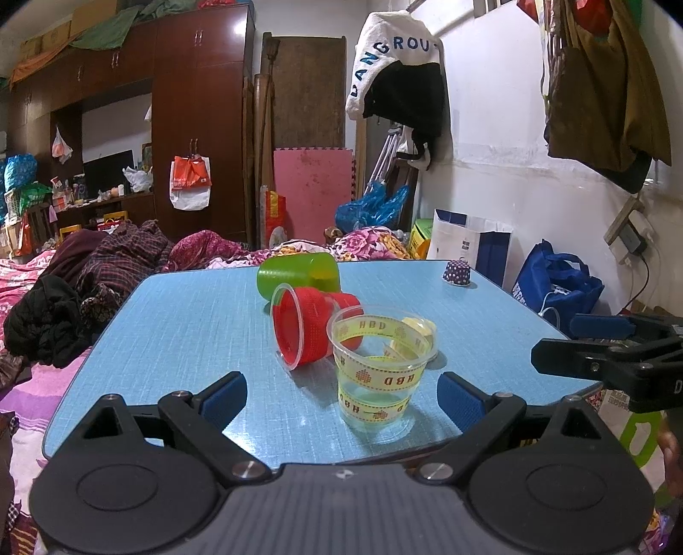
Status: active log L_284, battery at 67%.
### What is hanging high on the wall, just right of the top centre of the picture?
It is a black and white garment with lettering across it.

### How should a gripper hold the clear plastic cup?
Gently, without squeezing its thin sides.

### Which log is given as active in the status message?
The active log is L_284.

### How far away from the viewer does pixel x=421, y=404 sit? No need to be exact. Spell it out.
Twenty-five centimetres.

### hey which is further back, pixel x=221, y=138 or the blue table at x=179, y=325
Pixel x=221, y=138.

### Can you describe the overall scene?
A gripper faces a blue tabletop holding a few plastic cups and a small patterned object. Around it is a cluttered room with piles of fabric, bags and hanging clothes. A tall dark brown wardrobe stands in the background.

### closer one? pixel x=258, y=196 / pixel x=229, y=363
Pixel x=229, y=363.

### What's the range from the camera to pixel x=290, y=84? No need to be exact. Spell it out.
Two hundred thirty-seven centimetres.

